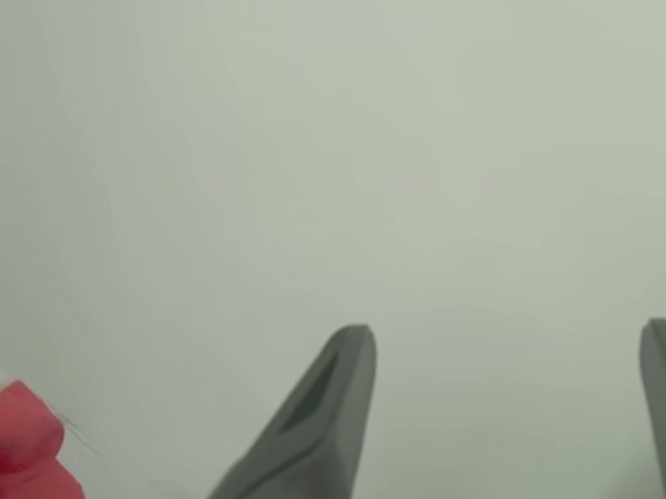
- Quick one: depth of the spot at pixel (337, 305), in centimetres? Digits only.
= 47.7
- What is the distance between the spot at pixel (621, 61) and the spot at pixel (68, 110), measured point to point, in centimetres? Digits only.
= 34.6
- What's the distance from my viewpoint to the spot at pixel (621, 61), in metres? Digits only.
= 0.360
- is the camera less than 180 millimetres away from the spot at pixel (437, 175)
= nope
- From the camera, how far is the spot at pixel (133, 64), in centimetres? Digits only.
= 45.2
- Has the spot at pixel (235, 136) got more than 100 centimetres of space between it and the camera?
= nope
